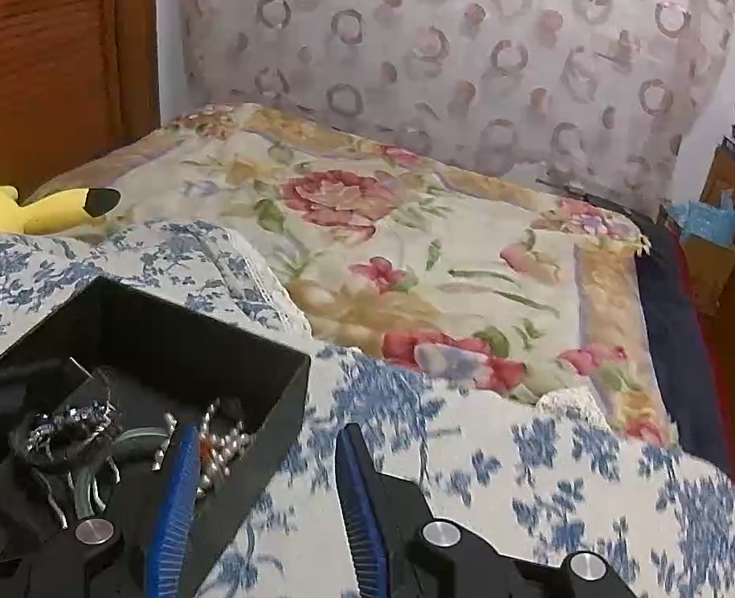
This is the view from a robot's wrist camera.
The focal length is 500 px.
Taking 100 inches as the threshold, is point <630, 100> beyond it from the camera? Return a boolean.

False

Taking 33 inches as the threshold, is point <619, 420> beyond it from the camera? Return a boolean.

False

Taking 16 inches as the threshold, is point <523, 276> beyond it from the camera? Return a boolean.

True

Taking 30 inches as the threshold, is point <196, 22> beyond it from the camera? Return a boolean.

True

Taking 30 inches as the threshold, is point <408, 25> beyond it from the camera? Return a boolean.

True

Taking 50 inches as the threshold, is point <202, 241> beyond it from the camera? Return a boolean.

False

